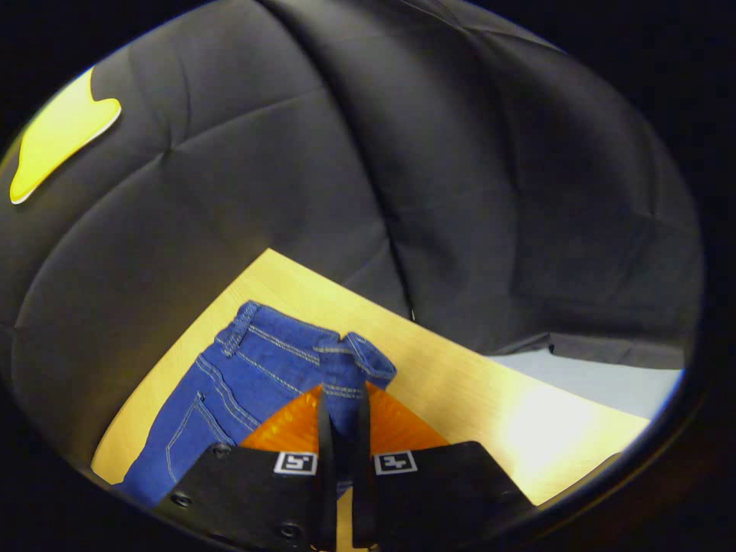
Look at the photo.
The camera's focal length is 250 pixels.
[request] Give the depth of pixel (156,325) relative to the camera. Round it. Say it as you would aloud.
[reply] nine inches
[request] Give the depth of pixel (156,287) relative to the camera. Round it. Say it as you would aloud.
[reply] nine inches
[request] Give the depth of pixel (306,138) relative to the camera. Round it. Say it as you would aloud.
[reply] thirteen inches
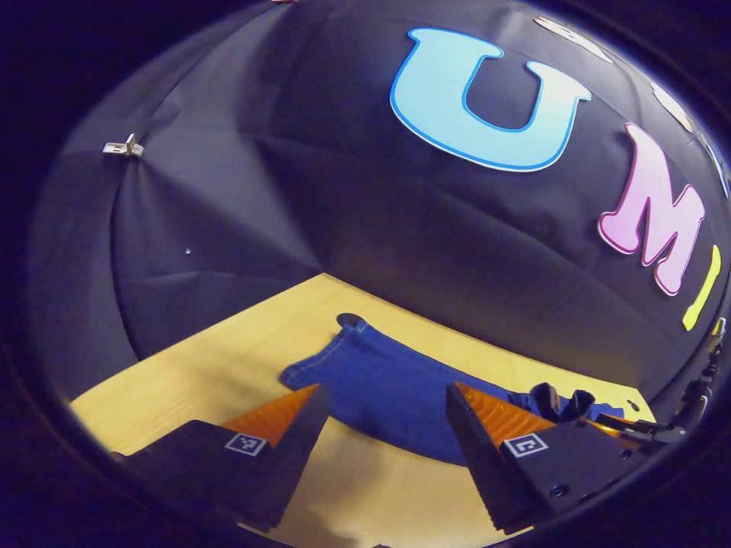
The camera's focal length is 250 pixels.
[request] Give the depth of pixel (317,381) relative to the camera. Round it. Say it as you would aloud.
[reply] ten inches
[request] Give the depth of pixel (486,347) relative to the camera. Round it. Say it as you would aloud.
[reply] eighteen inches
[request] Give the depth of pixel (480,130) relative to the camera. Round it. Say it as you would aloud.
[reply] eleven inches
